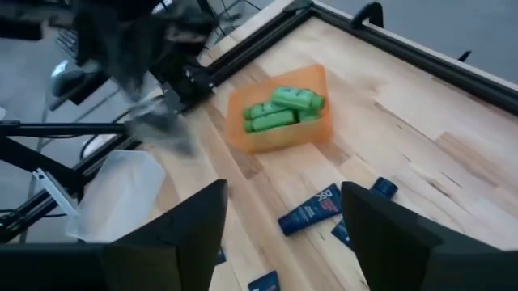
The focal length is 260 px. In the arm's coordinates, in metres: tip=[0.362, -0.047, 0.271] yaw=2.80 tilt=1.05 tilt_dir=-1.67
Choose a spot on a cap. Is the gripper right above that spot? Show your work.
Cap: at (384, 188)
Going straight down, the gripper lands at: (359, 288)
Error right in the image ~ 0.059 m
Error up in the image ~ 0.110 m
Image right, in the arm's axes = (cos(yaw), sin(yaw)) = (cos(2.80), sin(2.80)) = (-0.942, 0.335)
Image up, in the arm's axes = (-sin(yaw), cos(yaw)) = (-0.335, -0.942)
Move = error right * image right + error up * image up = 0.059 * (-0.942, 0.335) + 0.110 * (-0.335, -0.942) = (-0.092, -0.084) m
New position = tip + move = (0.362, -0.047) + (-0.092, -0.084) = (0.270, -0.131) m
Distance to move = sqrt((-0.092)**2 + (-0.084)**2) = 0.125 m
Lined up (within 0.02 m)? 0.125 >= 0.02, so no
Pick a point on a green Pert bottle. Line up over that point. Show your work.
Green Pert bottle: at (260, 109)
Going straight down, the gripper lands at: (359, 288)
Error right in the image ~ -0.114 m
Error up in the image ~ 0.312 m
Image right, in the arm's axes = (cos(yaw), sin(yaw)) = (cos(2.80), sin(2.80)) = (-0.942, 0.335)
Image up, in the arm's axes = (-sin(yaw), cos(yaw)) = (-0.335, -0.942)
Move = error right * image right + error up * image up = -0.114 * (-0.942, 0.335) + 0.312 * (-0.335, -0.942) = (0.003, -0.332) m
New position = tip + move = (0.362, -0.047) + (0.003, -0.332) = (0.365, -0.379) m
Distance to move = sqrt(0.003**2 + (-0.332)**2) = 0.332 m
Lined up before the move (within 0.02 m)? 0.332 >= 0.02, so no
